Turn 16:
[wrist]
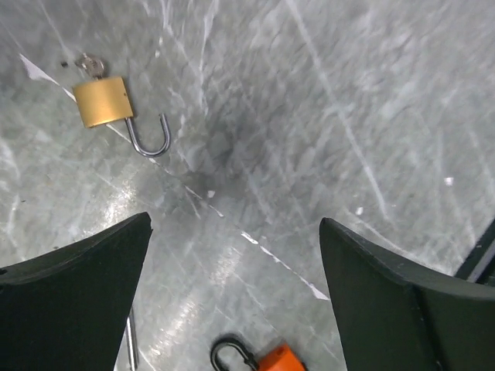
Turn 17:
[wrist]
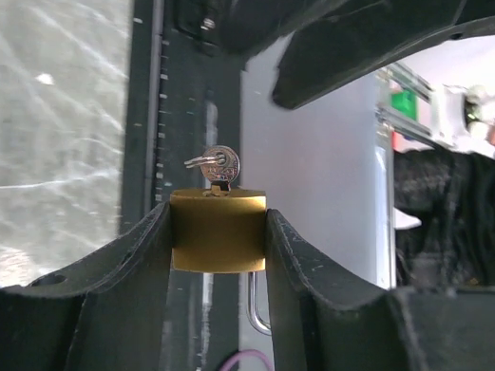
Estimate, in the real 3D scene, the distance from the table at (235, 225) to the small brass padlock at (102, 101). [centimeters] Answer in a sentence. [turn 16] The small brass padlock at (102, 101) lies at a distance from the table at (235, 225) of about 14.3 cm.
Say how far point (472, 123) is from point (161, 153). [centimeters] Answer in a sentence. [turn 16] Taking depth into account, point (472, 123) and point (161, 153) are 31.4 cm apart.
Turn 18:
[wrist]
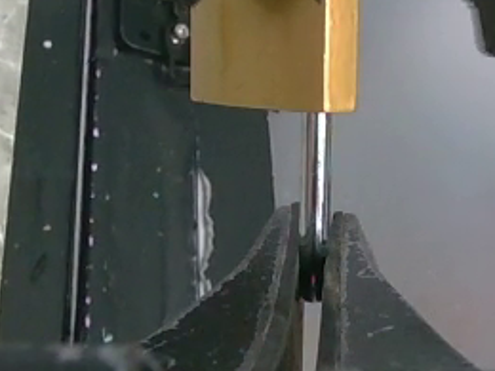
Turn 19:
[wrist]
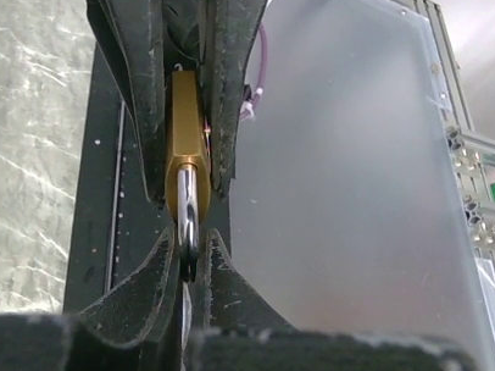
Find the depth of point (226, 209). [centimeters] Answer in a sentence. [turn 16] The scene depth at point (226, 209) is 26.1 cm.
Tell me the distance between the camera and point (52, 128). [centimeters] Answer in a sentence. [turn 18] The scene depth at point (52, 128) is 41.6 cm.
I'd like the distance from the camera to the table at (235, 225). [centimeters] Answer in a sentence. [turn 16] The estimated depth of the table at (235, 225) from the camera is 26.4 cm.
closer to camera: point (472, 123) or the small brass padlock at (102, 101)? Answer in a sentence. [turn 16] Between point (472, 123) and the small brass padlock at (102, 101), the one closer to the camera is the small brass padlock at (102, 101).
